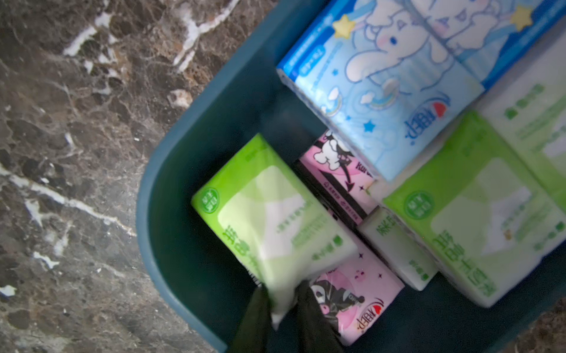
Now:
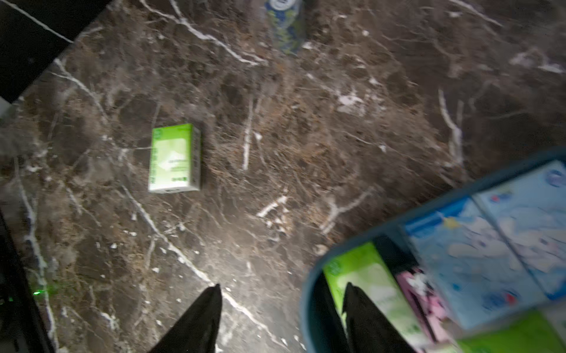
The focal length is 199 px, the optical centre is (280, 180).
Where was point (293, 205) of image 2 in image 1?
[124, 29]
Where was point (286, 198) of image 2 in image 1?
[110, 16]
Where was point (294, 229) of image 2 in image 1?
[132, 70]
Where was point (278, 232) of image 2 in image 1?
[107, 78]
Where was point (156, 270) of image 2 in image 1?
out of view
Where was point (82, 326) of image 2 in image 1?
out of view
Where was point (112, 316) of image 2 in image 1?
out of view
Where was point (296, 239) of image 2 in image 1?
[138, 86]
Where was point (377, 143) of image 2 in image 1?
out of view
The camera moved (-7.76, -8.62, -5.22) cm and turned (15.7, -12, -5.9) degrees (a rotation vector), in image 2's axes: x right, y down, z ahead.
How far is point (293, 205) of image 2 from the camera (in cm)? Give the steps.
Same point in image 1: (124, 29)
Lens distortion: small, but non-square pixels can throw off triangulation
Estimated depth ~ 22.1 cm
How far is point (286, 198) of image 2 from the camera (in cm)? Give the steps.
Same point in image 1: (110, 16)
Lens distortion: small, but non-square pixels can throw off triangulation
Estimated depth ~ 22.4 cm
